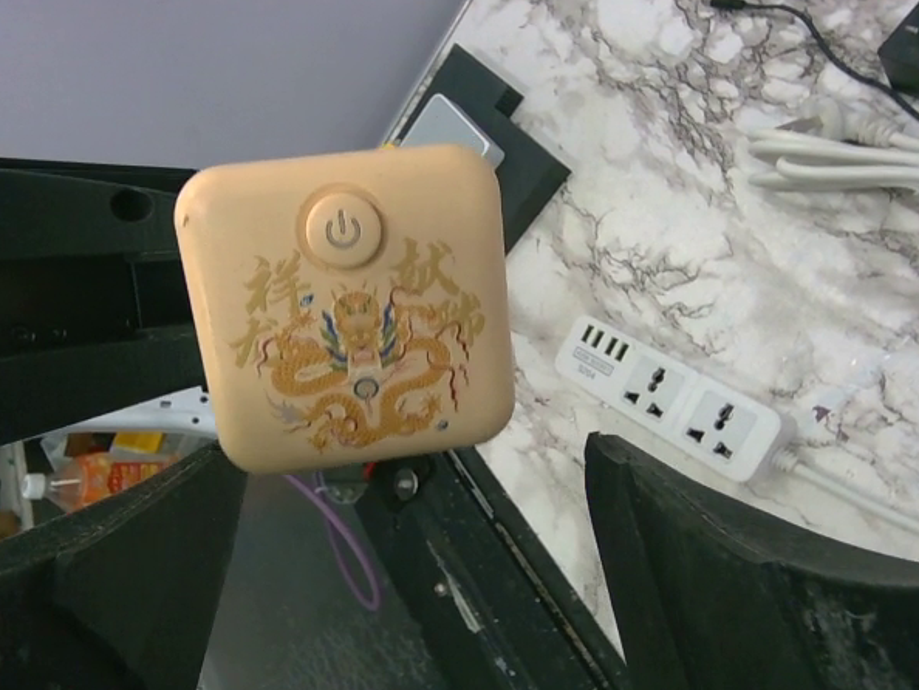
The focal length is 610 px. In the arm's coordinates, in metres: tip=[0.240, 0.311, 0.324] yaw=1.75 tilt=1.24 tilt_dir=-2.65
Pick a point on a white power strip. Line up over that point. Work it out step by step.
White power strip: pixel (724, 429)
Spot straight below the gripper: (418, 447)
Offset right in the picture ≈ -0.014 m (measured parallel to the ground, though from here the point appears right of the landing spot)
Offset up in the picture ≈ 0.035 m
Picture right, in the arm's axes = (cos(yaw), sin(yaw)) = (cos(1.75), sin(1.75)) = (-0.178, 0.984)
Picture up, in the arm's axes = (-sin(yaw), cos(yaw)) = (-0.984, -0.178)
Move = offset right * picture right + offset up * picture up = -0.014 * (-0.178, 0.984) + 0.035 * (-0.984, -0.178) = (-0.032, -0.020) m
Goal = tip + move = (0.240, 0.311) + (-0.032, -0.020) = (0.208, 0.291) m
Length of the move = sqrt((-0.032)^2 + (-0.020)^2) = 0.038 m
Lined up before moving (within 0.02 m)? 0.038 >= 0.02, so no
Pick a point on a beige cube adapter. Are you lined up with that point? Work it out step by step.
Beige cube adapter: pixel (347, 274)
Spot straight below the gripper: (418, 447)
Offset right in the picture ≈ 0.029 m (measured parallel to the ground, though from here the point appears left of the landing spot)
Offset up in the picture ≈ 0.023 m
Picture right, in the arm's axes = (cos(yaw), sin(yaw)) = (cos(1.75), sin(1.75)) = (-0.178, 0.984)
Picture up, in the arm's axes = (-sin(yaw), cos(yaw)) = (-0.984, -0.178)
Move = offset right * picture right + offset up * picture up = 0.029 * (-0.178, 0.984) + 0.023 * (-0.984, -0.178) = (-0.028, 0.024) m
Goal = tip + move = (0.240, 0.311) + (-0.028, 0.024) = (0.212, 0.335) m
Length of the move = sqrt((-0.028)^2 + 0.024^2) = 0.037 m
Lined up (within 0.02 m)? 0.037 >= 0.02, so no
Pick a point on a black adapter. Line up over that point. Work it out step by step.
Black adapter: pixel (907, 50)
Spot straight below the gripper: (418, 447)
Offset right in the picture ≈ 0.109 m
Offset up in the picture ≈ 0.221 m
Picture right, in the arm's axes = (cos(yaw), sin(yaw)) = (cos(1.75), sin(1.75)) = (-0.178, 0.984)
Picture up, in the arm's axes = (-sin(yaw), cos(yaw)) = (-0.984, -0.178)
Move = offset right * picture right + offset up * picture up = 0.109 * (-0.178, 0.984) + 0.221 * (-0.984, -0.178) = (-0.237, 0.068) m
Goal = tip + move = (0.240, 0.311) + (-0.237, 0.068) = (0.003, 0.379) m
Length of the move = sqrt((-0.237)^2 + 0.068^2) = 0.247 m
Lined up before moving (within 0.02 m)? 0.247 >= 0.02, so no
